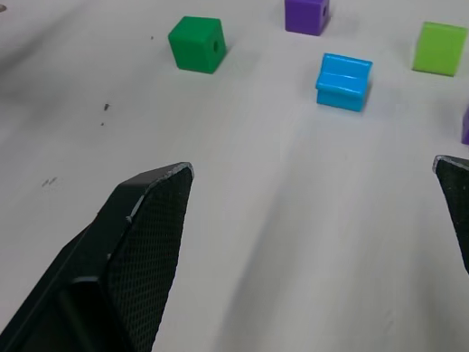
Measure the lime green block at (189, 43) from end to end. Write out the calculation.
Actual size ≈ 4.1 cm
Endpoints: (170, 42), (225, 46)
Size in the image = √((225 - 170)² + (46 - 42)²) = 55 px
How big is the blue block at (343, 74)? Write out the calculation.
Actual size ≈ 3.1 cm
Endpoints: (337, 106), (347, 57)
Size in the image = √((347 - 337)² + (106 - 57)²) = 50 px
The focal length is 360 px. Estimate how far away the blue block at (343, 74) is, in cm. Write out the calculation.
Distance = focal length · actual size / size in the image = 360 · 3.1 / 50 = 22.3 cm
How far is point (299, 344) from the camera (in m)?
0.140
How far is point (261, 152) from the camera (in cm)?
20.7
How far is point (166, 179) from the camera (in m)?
0.083
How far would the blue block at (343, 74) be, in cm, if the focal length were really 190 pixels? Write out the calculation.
Distance = focal length · actual size / size in the image = 190 · 3.1 / 50 = 11.8 cm
